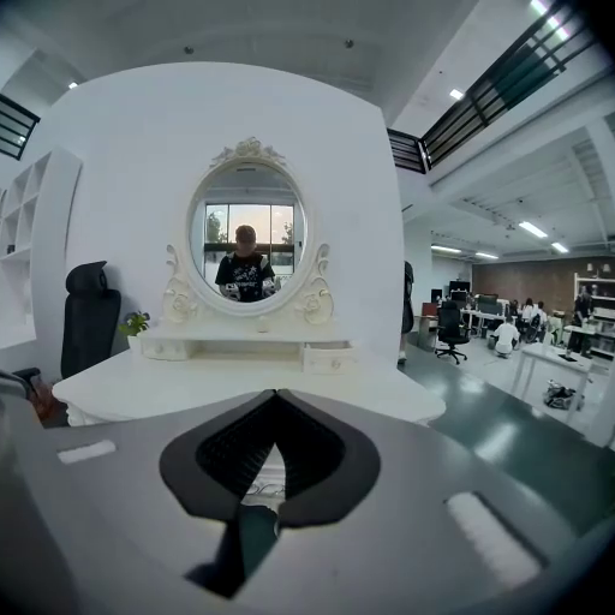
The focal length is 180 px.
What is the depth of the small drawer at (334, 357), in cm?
51.8
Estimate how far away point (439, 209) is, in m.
2.146
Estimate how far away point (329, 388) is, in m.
0.426
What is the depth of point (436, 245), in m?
3.197
